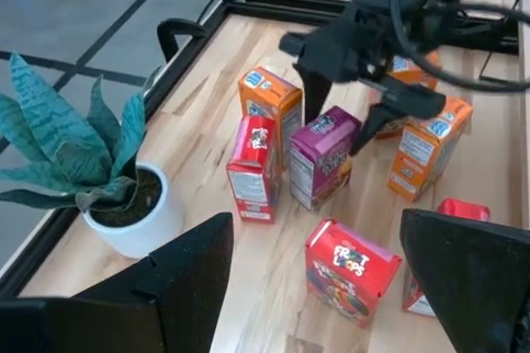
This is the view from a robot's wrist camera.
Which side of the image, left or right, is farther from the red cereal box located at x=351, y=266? left
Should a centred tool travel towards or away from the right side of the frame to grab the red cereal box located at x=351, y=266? towards
